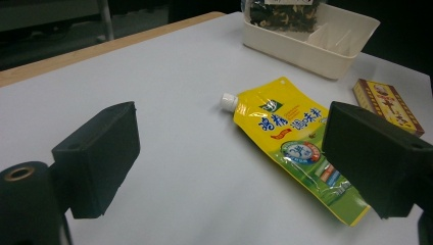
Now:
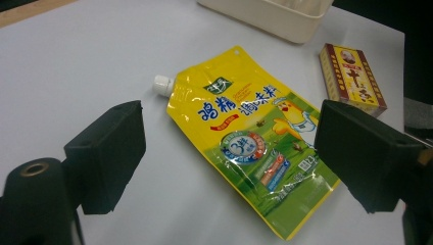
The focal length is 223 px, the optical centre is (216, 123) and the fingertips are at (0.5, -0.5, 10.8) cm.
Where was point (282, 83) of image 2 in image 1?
[325, 107]
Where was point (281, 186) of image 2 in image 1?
[339, 183]
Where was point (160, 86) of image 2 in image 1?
[228, 101]
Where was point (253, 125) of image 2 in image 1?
[306, 136]
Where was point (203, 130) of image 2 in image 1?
[265, 137]
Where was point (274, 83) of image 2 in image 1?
[318, 106]
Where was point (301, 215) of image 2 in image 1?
[361, 208]
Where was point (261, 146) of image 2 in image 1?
[316, 152]
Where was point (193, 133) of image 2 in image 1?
[257, 139]
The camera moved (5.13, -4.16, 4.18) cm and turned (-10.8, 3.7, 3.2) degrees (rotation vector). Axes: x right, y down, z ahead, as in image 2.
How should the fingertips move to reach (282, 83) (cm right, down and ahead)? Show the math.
Match in image 1: (325, 107)
Lens distortion: small
Corrected for the turn = (325, 107) rotated by (10.8, -3.7, -3.2) degrees = (309, 59)
Disparity in x = 309 - 282 = 27 px
Pixels from centre = 309 - 216 = 93 px
Depth = (focal length × move right - pixels from centre × move ahead) / disparity = (223 × 5.13 - 93 × 4.18) / 27 = (1143.99 - 388.74) / 27 = 755.25 / 27 = 28.0 cm
Right of the camera = (x - centre x) × depth / focal length = (282 - 216) × 28.0 / 223 = 8.3 cm
Down from the camera = (y - centre y) × depth / focal length = (83 - 123) × 28.0 / 223 = -5.0 cm
From the fingertips = (right, down, depth) - fingertips = (8.3, -5.0, 28.0) - (0.5, -0.5, 10.8) = (7.8, -4.5, 17.2) cm
Would closing now pinch that exact spot? no
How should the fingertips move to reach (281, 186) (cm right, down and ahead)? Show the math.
Match in image 1: (339, 183)
Lens distortion: small
Corrected for the turn = (339, 183) rotated by (10.8, -3.7, -3.2) degrees = (319, 132)
Disparity in y = 132 - 186 = -54 px
Pixels from centre = 132 - 123 = 9 px
Depth = (focal length × move down - pixels from centre × move ahead) / disparity = (223 × (-4.16) - 9 × 4.18) / (-54) = (-927.68 - 37.62) / (-54) = -965.3 / (-54) = 17.9 cm
Right of the camera = (x - centre x) × depth / focal length = (281 - 216) × 17.9 / 223 = 5.2 cm
Down from the camera = (y - centre y) × depth / focal length = (186 - 123) × 17.9 / 223 = 5.1 cm
From the fingertips = (right, down, depth) - fingertips = (5.2, 5.1, 17.9) - (0.5, -0.5, 10.8) = (4.7, 5.6, 7.1) cm
Would closing now pinch that exact spot? no
